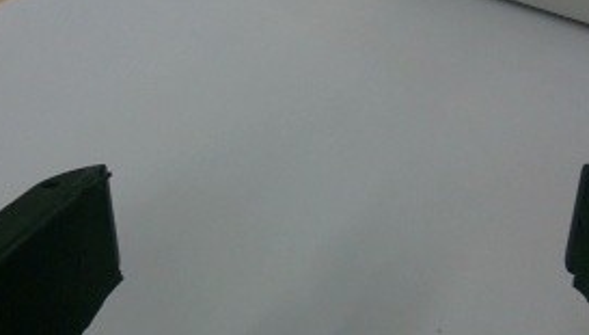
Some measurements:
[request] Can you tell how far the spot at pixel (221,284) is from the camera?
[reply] It's roughly 20.0 cm from the lens.
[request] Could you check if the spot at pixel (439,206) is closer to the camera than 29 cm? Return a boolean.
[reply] True
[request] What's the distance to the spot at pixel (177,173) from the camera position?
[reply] Around 23.6 cm.
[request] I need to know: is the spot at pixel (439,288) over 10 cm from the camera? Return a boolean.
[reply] True
